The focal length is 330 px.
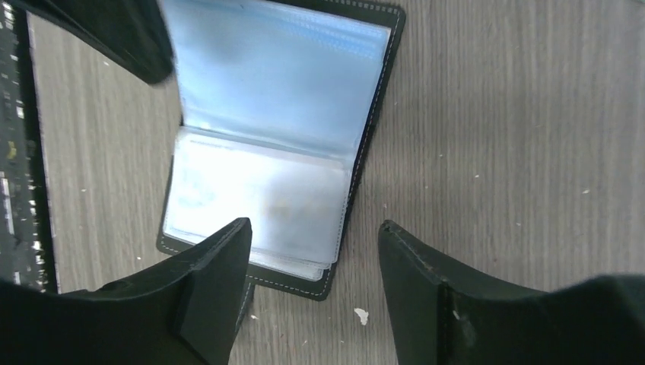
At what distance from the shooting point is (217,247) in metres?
0.107

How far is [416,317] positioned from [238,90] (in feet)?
0.447

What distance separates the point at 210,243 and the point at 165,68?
0.059 m

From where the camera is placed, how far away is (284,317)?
189mm

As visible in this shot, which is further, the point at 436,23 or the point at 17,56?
the point at 17,56

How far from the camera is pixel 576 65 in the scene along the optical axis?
0.157 metres

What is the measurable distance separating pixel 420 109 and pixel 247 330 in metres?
0.157

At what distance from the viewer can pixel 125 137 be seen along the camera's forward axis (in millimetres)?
190

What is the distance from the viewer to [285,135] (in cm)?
17.1

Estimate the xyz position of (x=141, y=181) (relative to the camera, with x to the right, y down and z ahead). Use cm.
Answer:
(-10.4, -0.3, 19.2)

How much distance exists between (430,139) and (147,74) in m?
0.130

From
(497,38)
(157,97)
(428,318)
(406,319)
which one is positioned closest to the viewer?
(428,318)

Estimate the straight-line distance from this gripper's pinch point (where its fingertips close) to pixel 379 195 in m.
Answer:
0.046

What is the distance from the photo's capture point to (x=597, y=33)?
155 millimetres

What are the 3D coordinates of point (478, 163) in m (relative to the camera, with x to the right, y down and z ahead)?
(0.081, -0.012, 0.167)

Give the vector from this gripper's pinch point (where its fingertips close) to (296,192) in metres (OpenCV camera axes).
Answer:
(-0.008, -0.015, 0.020)

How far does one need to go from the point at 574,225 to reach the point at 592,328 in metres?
0.160

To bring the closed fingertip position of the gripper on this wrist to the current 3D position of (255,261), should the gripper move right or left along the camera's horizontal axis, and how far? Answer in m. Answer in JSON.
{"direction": "left", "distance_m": 0.032}

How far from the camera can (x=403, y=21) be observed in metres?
0.164

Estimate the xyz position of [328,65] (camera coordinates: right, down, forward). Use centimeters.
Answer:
(0.5, -6.0, 16.3)

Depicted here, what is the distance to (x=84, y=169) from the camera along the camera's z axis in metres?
0.196

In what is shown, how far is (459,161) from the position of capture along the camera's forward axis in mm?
168

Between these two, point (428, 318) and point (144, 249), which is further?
point (144, 249)

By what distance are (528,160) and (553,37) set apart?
0.060 m

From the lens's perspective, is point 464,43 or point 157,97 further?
point 157,97

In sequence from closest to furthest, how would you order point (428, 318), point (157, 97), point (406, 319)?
1. point (428, 318)
2. point (406, 319)
3. point (157, 97)

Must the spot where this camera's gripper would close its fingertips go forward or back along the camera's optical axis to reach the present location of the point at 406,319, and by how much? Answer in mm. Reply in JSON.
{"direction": "back", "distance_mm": 47}
